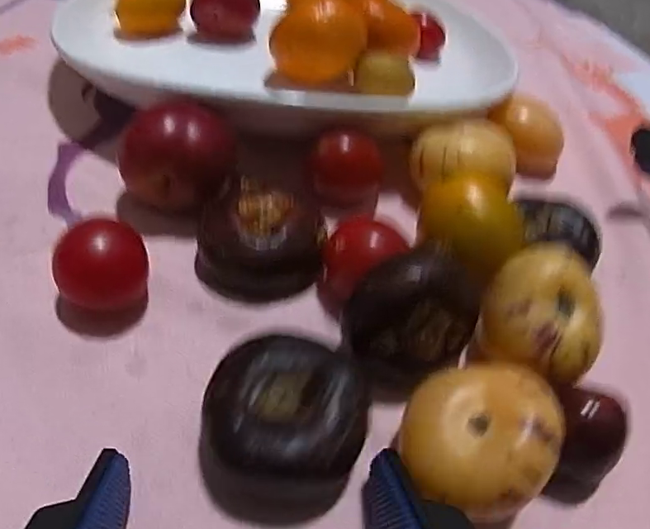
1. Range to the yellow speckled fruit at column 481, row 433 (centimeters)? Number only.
10.3
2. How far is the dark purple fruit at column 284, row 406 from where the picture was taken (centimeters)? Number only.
10.8
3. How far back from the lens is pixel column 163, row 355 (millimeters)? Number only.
138
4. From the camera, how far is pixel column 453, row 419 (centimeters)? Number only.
10.8
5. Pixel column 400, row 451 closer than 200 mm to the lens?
yes
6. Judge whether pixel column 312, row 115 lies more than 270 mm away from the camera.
no
